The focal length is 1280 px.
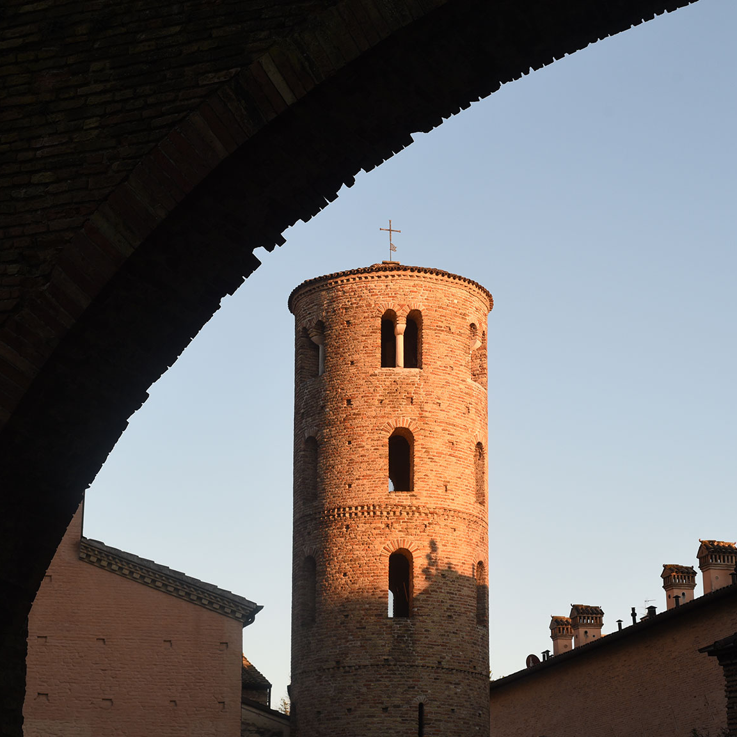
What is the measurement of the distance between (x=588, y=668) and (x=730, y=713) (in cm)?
1216

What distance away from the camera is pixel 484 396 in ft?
97.3

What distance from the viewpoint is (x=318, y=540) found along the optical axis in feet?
91.1

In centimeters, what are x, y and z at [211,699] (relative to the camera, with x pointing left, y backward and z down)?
(279, -2274, 588)

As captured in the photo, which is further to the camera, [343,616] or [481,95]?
[343,616]

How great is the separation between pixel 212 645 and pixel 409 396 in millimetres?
7466

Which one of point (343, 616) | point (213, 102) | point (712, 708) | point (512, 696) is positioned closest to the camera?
point (213, 102)

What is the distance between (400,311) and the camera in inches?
1121

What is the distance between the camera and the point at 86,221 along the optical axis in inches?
207

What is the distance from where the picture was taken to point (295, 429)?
29336mm

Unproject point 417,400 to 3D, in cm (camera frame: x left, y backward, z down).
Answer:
(-107, -2803, 69)

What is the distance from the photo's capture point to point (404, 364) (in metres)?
28.7

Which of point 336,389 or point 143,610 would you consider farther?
point 336,389

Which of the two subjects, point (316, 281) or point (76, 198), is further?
point (316, 281)

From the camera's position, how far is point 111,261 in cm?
521

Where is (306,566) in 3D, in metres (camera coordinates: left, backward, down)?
(1.36, -28.14, 4.35)

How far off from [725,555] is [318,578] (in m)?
8.67

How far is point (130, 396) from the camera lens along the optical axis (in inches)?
232

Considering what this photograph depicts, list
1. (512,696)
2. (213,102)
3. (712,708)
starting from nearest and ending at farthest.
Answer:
(213,102)
(712,708)
(512,696)

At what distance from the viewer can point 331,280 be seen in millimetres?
29131

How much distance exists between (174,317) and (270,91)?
1.21 metres

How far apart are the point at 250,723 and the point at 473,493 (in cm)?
689

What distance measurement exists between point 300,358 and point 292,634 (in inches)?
244
